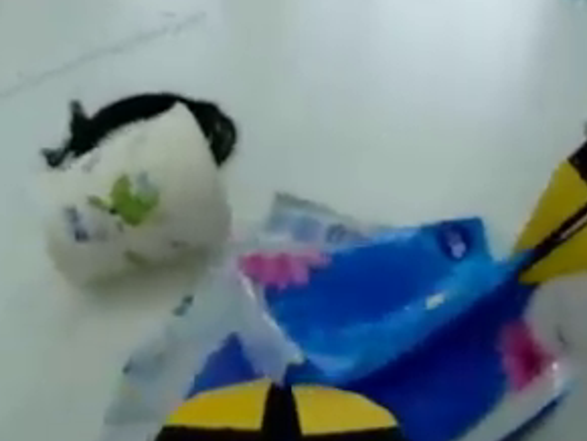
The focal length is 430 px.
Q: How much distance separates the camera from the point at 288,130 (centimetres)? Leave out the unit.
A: 30.5
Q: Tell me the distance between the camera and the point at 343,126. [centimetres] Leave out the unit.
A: 31.7
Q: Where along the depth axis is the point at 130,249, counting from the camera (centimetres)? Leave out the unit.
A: 17.3
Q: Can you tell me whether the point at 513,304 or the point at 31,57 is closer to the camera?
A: point at 513,304
